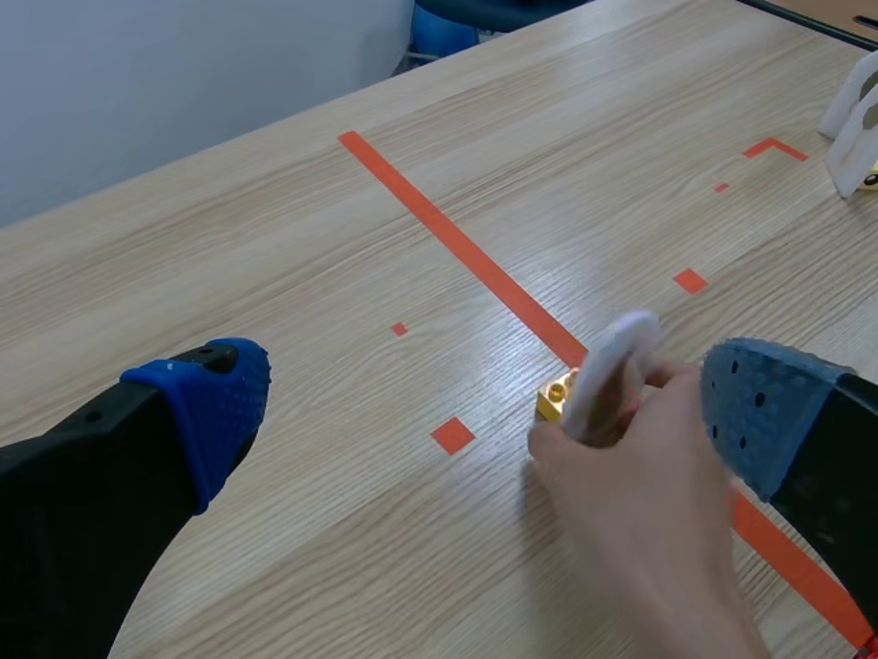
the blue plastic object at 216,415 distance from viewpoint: 9.6 cm.
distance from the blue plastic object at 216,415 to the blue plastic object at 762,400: 9.8 cm.
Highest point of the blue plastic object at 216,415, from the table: 23.2 cm.
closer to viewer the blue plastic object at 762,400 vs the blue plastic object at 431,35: The blue plastic object at 762,400.
